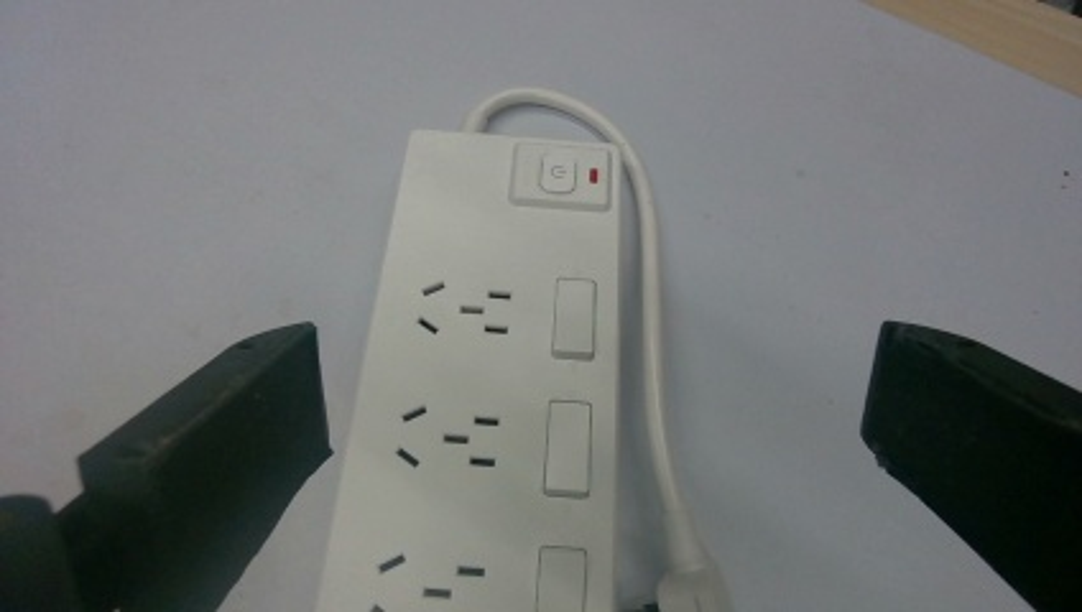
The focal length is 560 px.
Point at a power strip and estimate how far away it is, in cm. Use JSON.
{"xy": [475, 526], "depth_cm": 16.6}
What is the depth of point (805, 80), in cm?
27.7
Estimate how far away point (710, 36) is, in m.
0.286
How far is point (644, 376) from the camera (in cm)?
19.5
